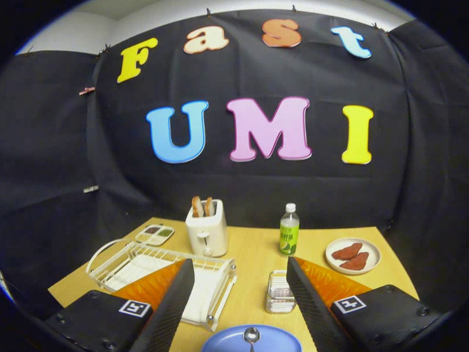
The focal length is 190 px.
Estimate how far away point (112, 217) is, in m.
0.932
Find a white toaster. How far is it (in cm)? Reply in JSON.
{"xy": [206, 228], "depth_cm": 55.6}
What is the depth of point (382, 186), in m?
0.729
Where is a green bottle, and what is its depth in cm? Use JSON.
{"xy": [288, 223], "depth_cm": 54.5}
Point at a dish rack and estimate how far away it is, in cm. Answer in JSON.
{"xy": [140, 258], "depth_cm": 53.5}
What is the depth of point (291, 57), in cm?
61.2
